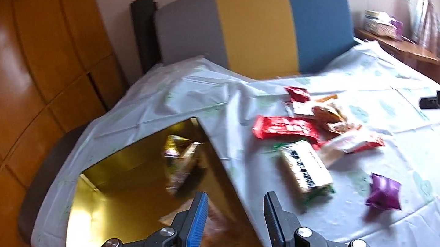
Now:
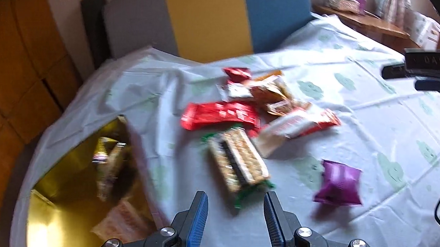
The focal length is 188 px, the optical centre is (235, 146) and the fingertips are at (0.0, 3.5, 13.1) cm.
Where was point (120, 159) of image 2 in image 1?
[194, 157]
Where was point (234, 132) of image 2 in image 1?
[301, 144]
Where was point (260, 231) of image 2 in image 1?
[323, 227]
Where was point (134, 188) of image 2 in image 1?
[204, 185]
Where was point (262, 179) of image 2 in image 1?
[327, 184]
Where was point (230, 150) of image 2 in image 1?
[300, 159]
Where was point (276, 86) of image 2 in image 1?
[334, 108]
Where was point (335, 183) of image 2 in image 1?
[383, 190]
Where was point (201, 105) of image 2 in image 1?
[268, 118]
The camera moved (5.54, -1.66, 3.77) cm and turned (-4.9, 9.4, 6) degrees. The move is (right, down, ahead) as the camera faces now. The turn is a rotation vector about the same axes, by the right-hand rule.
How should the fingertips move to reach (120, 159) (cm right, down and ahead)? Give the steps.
Same point in image 1: (194, 157)
Lens distortion: too large to triangulate
Depth: about 22.5 cm
Right of the camera: about -15.9 cm
Down from the camera: about 1.8 cm
Offset = (right, down, depth) - fingertips = (-15.9, 1.8, 22.5) - (0.0, 3.5, 13.1) = (-15.9, -1.7, 9.4) cm
Would closing now pinch that exact spot? no
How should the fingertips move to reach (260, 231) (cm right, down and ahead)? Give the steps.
Same point in image 1: (323, 227)
Lens distortion: too large to triangulate
Depth: about 17.9 cm
Right of the camera: about 2.6 cm
Down from the camera: about 8.8 cm
Offset = (right, down, depth) - fingertips = (2.6, 8.8, 17.9) - (0.0, 3.5, 13.1) = (2.6, 5.3, 4.8) cm
Would closing now pinch that exact spot? no
